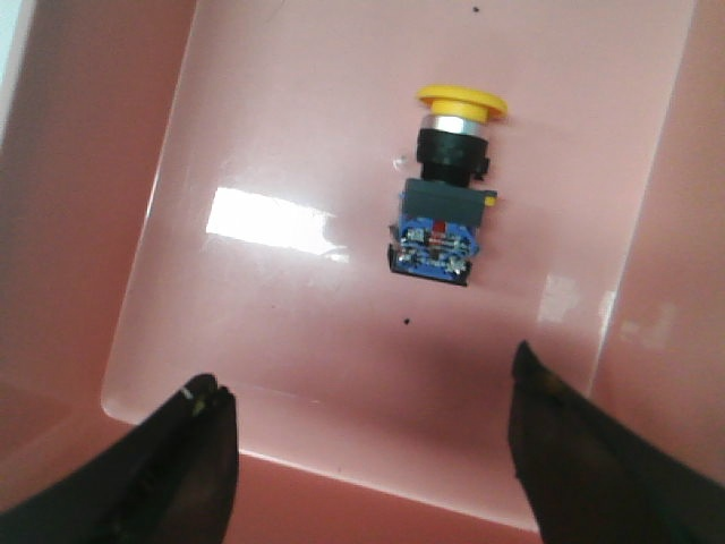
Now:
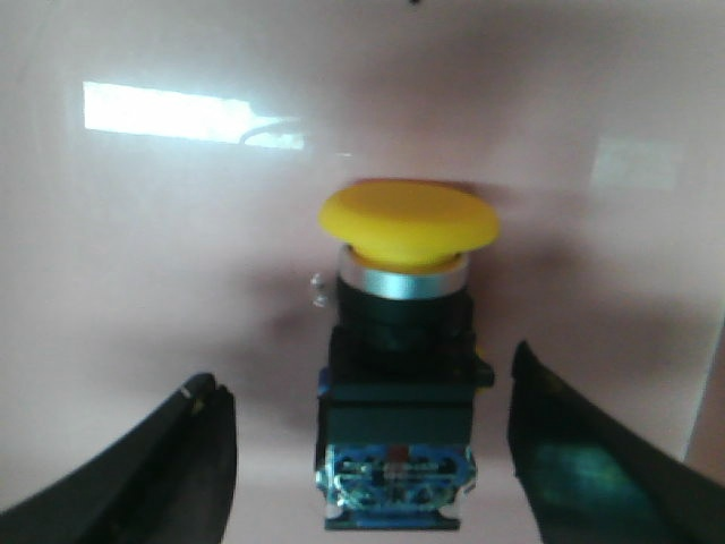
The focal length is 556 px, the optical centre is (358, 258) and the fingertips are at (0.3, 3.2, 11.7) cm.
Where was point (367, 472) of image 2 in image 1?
[420, 236]
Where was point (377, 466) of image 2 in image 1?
[427, 233]
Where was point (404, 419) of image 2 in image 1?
[446, 205]
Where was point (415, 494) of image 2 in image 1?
[444, 257]
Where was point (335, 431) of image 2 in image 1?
[408, 207]
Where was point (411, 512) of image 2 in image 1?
[441, 269]
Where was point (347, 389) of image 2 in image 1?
[418, 183]
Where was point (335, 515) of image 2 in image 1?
[398, 262]
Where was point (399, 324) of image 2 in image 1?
[452, 146]
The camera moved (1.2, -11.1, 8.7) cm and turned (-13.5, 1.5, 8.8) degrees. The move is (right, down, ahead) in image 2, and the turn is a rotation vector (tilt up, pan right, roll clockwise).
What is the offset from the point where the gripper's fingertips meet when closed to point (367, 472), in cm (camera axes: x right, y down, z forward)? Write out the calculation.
Match in image 1: (420, 236)
Lens distortion: small
With the camera's turn undone = (420, 236) rotated by (13.5, -1.5, -8.8) degrees = (393, 93)
Shift in y = 93 − 472 = -379 px
Pixels from centre = 93 − 258 = -165 px
Depth = (focal length × move down − pixels from centre × move ahead) / shift = (556 × (-11.1) − (-165) × 8.7) / (-379) = (-6171.6 − (-1435.5)) / (-379) = -4736.1 / (-379) = 12.5 cm
Right of the camera = (x − centre x) × depth / focal length = (367 − 358) × 12.5 / 556 = 0.2 cm
Down from the camera = (y − centre y) × depth / focal length = (472 − 258) × 12.5 / 556 = 4.8 cm
From the fingertips = (right, down, depth) − fingertips = (0.2, 4.8, 12.5) − (0.3, 3.2, 11.7) = (-0.1, 1.6, 0.8) cm
Between the fingers? maybe
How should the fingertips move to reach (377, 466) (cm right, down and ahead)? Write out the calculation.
Match in image 1: (427, 233)
Lens distortion: small
With the camera's turn undone = (427, 233) rotated by (13.5, -1.5, -8.8) degrees = (400, 89)
Shift in y = 89 − 466 = -377 px
Pixels from centre = 89 − 258 = -169 px
Depth = (focal length × move down − pixels from centre × move ahead) / shift = (556 × (-11.1) − (-169) × 8.7) / (-377) = (-6171.6 − (-1470.3)) / (-377) = -4701.3 / (-377) = 12.5 cm
Right of the camera = (x − centre x) × depth / focal length = (377 − 358) × 12.5 / 556 = 0.4 cm
Down from the camera = (y − centre y) × depth / focal length = (466 − 258) × 12.5 / 556 = 4.7 cm
From the fingertips = (right, down, depth) − fingertips = (0.4, 4.7, 12.5) − (0.3, 3.2, 11.7) = (0.1, 1.5, 0.8) cm
Between the fingers? maybe
